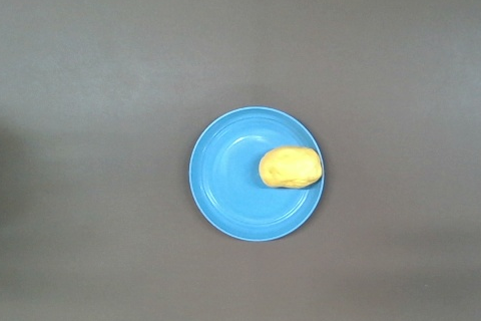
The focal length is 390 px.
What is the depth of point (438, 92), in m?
0.573
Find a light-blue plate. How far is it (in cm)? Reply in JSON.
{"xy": [255, 212], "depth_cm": 59.9}
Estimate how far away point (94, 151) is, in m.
0.596
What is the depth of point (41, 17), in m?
0.567
